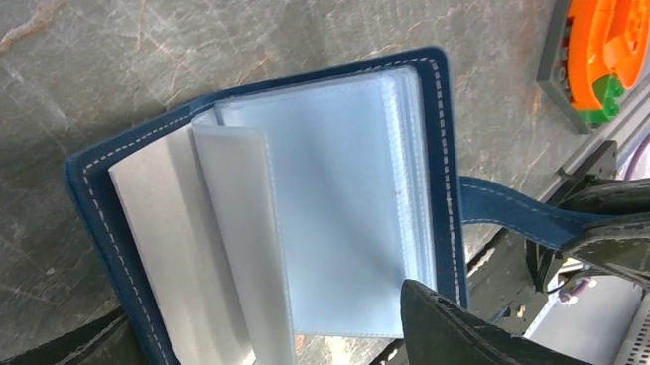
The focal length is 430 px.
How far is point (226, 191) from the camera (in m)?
0.123
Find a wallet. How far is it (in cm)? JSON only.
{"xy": [269, 203], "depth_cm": 12.1}
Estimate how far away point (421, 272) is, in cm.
14.4
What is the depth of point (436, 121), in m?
0.127
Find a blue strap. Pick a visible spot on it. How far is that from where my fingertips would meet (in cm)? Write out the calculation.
Where the fingertips would meet: pixel (287, 291), depth ≈ 14.9 cm
Blue strap: pixel (550, 225), depth ≈ 12.5 cm
Forward = object depth - fingertip depth = 12.5 - 14.9 = -2.4 cm
Right of the fingertips ≈ 7.8 cm
Down from the fingertips ≈ -2.2 cm
Total distance = √(forward² + right² + down²) = √((-2.4)² + 7.8² + (-2.2)²) = 8.5 cm
